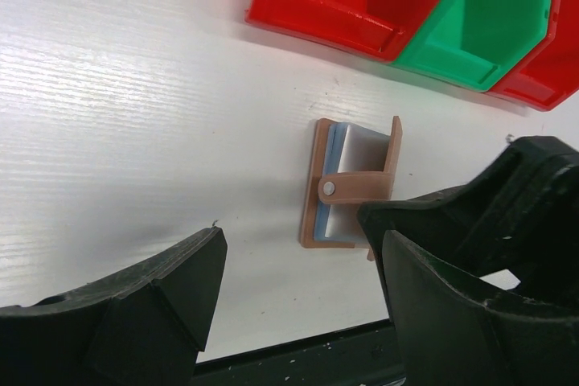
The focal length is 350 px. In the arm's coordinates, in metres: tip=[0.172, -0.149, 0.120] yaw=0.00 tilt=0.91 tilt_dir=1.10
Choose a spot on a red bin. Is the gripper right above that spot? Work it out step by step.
Red bin: at (367, 27)
Going straight down, the gripper lands at: (226, 204)
Error right in the picture ≈ 0.089 m
Error up in the picture ≈ 0.124 m
Picture right, in the arm's axes = (cos(yaw), sin(yaw)) = (cos(0.00), sin(0.00)) = (1.000, 0.000)
Picture up, in the arm's axes = (-sin(yaw), cos(yaw)) = (0.000, 1.000)
Move = error right · picture right + error up · picture up = 0.089 · (1.000, 0.000) + 0.124 · (0.000, 1.000) = (0.089, 0.124) m
Target = tip + move = (0.172, -0.149) + (0.089, 0.124) = (0.261, -0.025) m
Distance to move = √(0.089² + 0.124²) = 0.153 m
Lined up (within 0.02 m)? 0.153 ≥ 0.02, so no
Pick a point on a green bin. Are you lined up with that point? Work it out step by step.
Green bin: at (478, 35)
Going straight down, the gripper lands at: (226, 204)
Error right in the picture ≈ 0.239 m
Error up in the picture ≈ 0.150 m
Picture right, in the arm's axes = (cos(yaw), sin(yaw)) = (cos(0.00), sin(0.00)) = (1.000, 0.000)
Picture up, in the arm's axes = (-sin(yaw), cos(yaw)) = (0.000, 1.000)
Move = error right · picture right + error up · picture up = 0.239 · (1.000, 0.000) + 0.150 · (0.000, 1.000) = (0.239, 0.150) m
Target = tip + move = (0.172, -0.149) + (0.239, 0.150) = (0.411, 0.001) m
Distance to move = √(0.239² + 0.150²) = 0.282 m
Lined up (within 0.02 m)? 0.282 ≥ 0.02, so no
